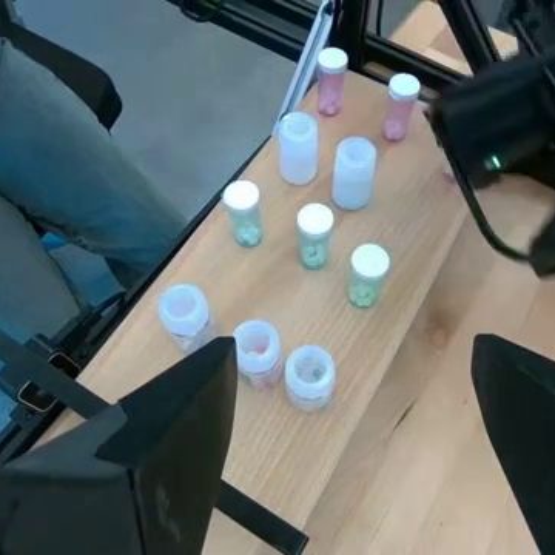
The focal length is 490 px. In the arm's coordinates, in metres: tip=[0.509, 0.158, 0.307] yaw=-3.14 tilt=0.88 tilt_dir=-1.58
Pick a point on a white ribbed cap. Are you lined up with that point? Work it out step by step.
White ribbed cap: at (184, 307)
Spot straight below the gripper: (332, 502)
Offset right in the image ≈ -0.107 m
Offset up in the image ≈ 0.116 m
Image right, in the arm's axes = (cos(yaw), sin(yaw)) = (cos(-3.14), sin(-3.14)) = (-1.000, -0.002)
Image up, in the arm's axes = (-sin(yaw), cos(yaw)) = (0.002, -1.000)
Move = offset right × image right + offset up × image up = -0.107 × (-1.000, -0.002) + 0.116 × (0.002, -1.000) = (0.107, -0.116) m
Goal = tip + move = (0.509, 0.158) + (0.107, -0.116) = (0.616, 0.042) m
Length of the move = √(0.107² + (-0.116)²) = 0.158 m
Lined up (within 0.02 m)? 0.158 ≥ 0.02, so no
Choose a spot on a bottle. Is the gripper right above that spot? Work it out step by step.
Bottle: at (313, 221)
Spot straight below the gripper: (332, 502)
Offset right in the image ≈ -0.017 m
Offset up in the image ≈ 0.181 m
Image right, in the arm's axes = (cos(yaw), sin(yaw)) = (cos(-3.14), sin(-3.14)) = (-1.000, -0.002)
Image up, in the arm's axes = (-sin(yaw), cos(yaw)) = (0.002, -1.000)
Move = offset right × image right + offset up × image up = -0.017 × (-1.000, -0.002) + 0.181 × (0.002, -1.000) = (0.017, -0.181) m
Goal = tip + move = (0.509, 0.158) + (0.017, -0.181) = (0.526, -0.023) m
Length of the move = √(0.017² + (-0.181)²) = 0.182 m
Lined up (within 0.02 m)? 0.182 ≥ 0.02, so no
